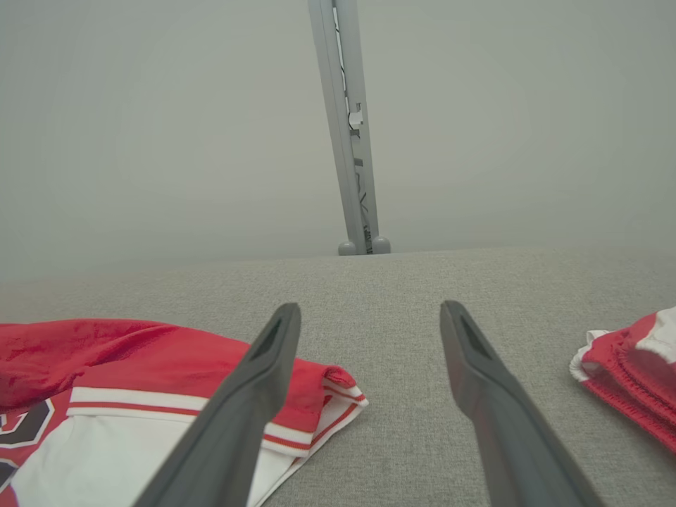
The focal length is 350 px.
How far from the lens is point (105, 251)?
2.808 feet

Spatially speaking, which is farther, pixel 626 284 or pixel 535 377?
pixel 626 284

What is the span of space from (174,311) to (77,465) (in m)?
0.200

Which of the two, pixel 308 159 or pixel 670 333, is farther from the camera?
pixel 308 159

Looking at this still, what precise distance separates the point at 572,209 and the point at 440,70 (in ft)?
1.200

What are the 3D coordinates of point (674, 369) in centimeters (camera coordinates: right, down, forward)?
(18.9, 6.5, 17.3)

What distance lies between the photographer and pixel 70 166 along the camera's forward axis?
29.74 inches

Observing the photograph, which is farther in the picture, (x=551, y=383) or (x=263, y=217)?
(x=263, y=217)

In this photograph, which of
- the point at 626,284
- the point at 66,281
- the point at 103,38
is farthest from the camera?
the point at 103,38

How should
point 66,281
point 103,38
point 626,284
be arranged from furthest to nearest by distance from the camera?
point 103,38 > point 66,281 > point 626,284

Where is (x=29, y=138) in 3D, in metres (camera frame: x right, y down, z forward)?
(-0.613, -0.228, 0.735)

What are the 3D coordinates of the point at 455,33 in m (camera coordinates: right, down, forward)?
(0.182, -0.342, 0.551)

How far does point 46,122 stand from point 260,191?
42.5 cm

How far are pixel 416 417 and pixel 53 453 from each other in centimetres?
21.2

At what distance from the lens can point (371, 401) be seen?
234 millimetres

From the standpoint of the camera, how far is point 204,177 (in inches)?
28.64

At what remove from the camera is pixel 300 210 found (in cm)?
73.7

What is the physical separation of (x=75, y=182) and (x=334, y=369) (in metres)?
0.821

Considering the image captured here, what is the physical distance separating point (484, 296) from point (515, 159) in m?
0.414

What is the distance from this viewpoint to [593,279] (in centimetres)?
32.8

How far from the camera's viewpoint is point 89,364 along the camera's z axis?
0.811 feet

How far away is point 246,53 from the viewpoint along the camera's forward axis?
60.7cm

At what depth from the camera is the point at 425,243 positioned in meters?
0.742
